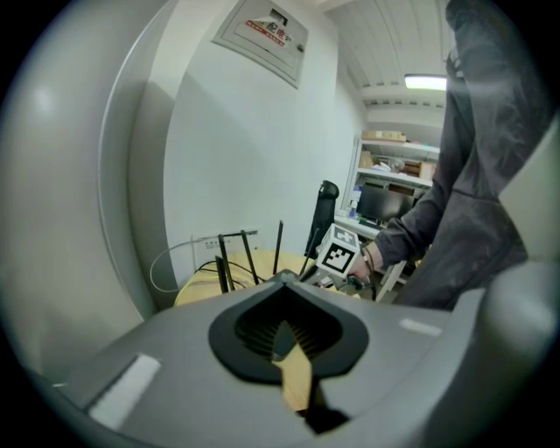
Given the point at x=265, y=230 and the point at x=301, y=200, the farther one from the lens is the point at x=301, y=200.
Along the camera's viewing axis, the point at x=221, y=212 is 513 mm out.
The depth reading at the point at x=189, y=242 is 459 mm.
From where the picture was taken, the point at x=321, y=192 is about 1027 mm away.
